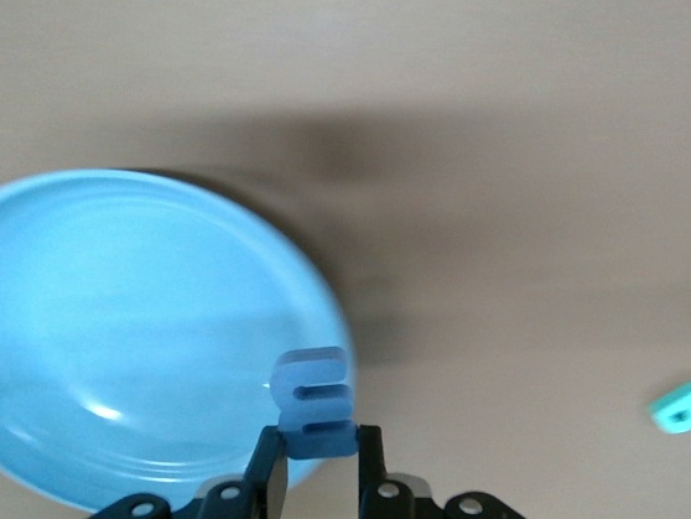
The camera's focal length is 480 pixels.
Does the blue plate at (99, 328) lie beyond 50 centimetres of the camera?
No
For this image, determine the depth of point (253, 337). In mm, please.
240
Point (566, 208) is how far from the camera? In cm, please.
22.8
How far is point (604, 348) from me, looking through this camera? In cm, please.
26.0
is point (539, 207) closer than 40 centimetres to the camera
Yes
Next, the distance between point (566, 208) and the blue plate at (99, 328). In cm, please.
23.5
